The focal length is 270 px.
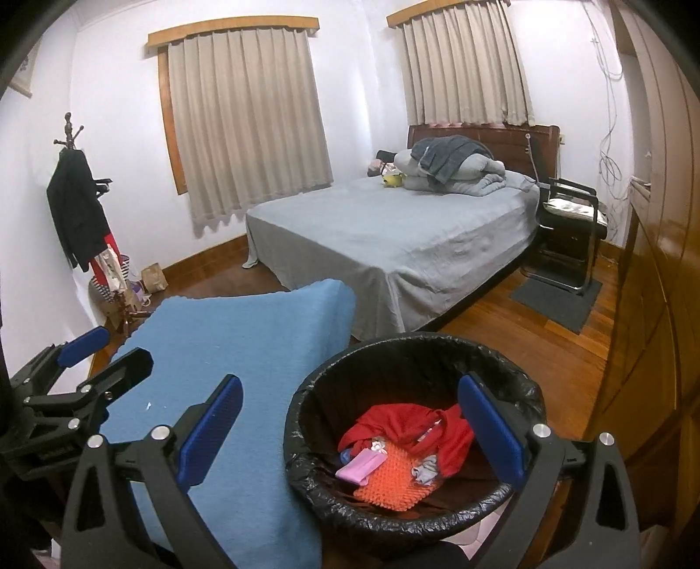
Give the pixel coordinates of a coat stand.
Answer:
(69, 134)

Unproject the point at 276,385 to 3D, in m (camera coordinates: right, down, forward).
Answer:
(-0.121, 0.142, 0.414)

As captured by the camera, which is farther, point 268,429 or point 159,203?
point 159,203

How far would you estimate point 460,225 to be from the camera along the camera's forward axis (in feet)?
3.56

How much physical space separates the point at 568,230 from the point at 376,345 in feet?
5.02

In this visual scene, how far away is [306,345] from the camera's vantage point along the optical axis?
0.50 meters

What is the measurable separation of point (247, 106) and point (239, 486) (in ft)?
9.46

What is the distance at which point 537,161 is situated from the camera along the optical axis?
115.8cm

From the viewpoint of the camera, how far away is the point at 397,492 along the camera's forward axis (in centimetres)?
30.4

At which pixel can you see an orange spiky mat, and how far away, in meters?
(393, 481), 0.325 meters

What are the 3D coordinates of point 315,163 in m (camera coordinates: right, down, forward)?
(-0.388, -1.492, 2.695)

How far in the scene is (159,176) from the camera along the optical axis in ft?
6.05

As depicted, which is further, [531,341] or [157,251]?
[157,251]

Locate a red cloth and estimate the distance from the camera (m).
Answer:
(393, 420), 0.411 m

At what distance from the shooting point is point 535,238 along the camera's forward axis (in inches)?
63.24

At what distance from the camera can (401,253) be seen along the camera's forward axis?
0.92m

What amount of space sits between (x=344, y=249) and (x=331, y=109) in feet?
8.25

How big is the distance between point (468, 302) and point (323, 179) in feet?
7.33

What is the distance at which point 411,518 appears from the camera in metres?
0.20

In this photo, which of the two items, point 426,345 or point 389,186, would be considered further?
point 389,186
